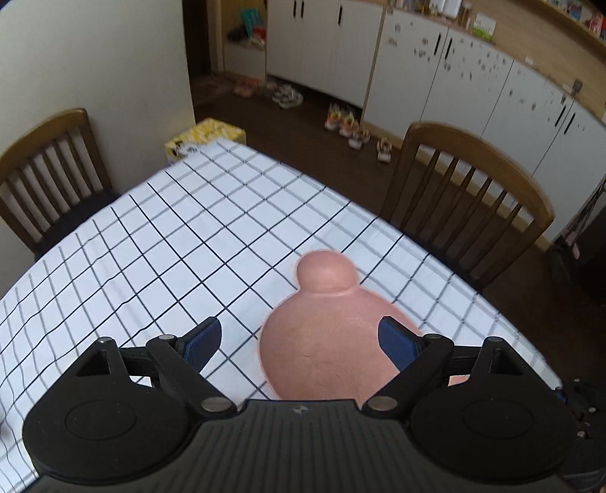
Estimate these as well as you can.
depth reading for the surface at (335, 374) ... 28.4 centimeters.
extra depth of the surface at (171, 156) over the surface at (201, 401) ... 103.0 centimeters.
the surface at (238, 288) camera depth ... 33.7 centimeters.
